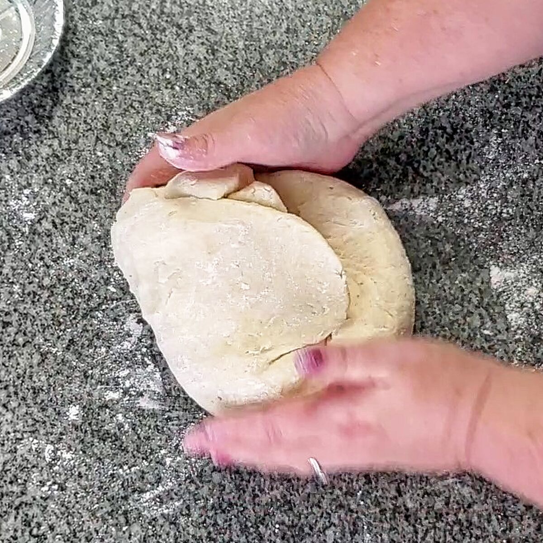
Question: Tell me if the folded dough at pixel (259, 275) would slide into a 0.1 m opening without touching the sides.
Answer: no

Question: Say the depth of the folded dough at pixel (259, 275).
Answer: 0.68 m

